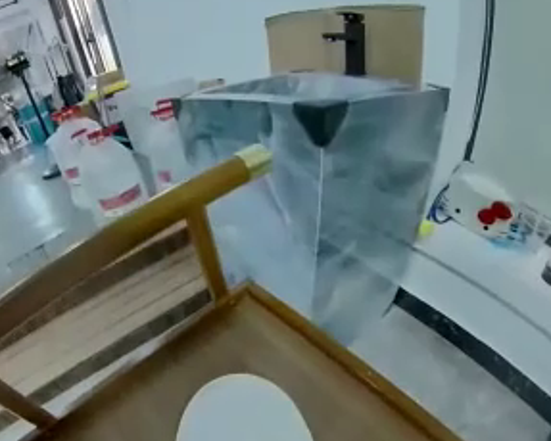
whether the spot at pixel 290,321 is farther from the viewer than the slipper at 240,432 Yep.
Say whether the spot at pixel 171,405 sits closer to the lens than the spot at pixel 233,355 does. Yep.
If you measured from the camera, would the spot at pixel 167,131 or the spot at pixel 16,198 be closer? The spot at pixel 167,131.
